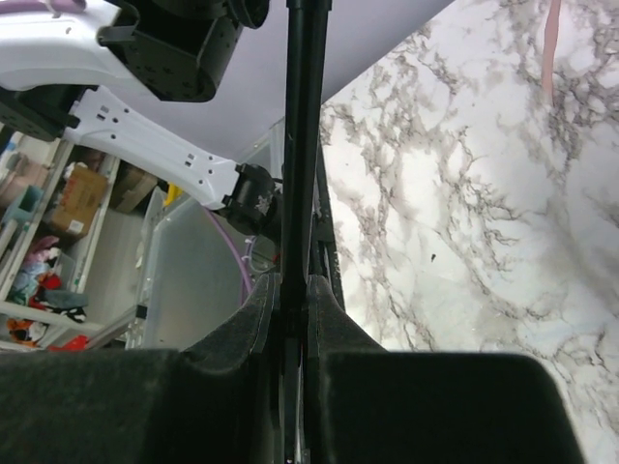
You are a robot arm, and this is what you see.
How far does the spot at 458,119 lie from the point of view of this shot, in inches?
~19.2 in
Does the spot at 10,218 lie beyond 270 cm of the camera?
No
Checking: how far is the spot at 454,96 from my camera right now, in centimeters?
~50.8 cm
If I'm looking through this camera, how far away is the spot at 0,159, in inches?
~76.0 in
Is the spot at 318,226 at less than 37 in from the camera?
Yes
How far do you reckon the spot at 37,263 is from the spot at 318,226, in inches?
~75.6 in
